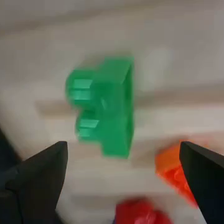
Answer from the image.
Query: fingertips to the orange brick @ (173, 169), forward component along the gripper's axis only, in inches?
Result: 1.6 in
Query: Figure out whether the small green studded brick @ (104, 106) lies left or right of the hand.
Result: Left
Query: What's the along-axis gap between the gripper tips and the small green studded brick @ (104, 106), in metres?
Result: 0.014 m
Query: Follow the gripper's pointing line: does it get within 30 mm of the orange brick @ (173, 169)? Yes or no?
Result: No
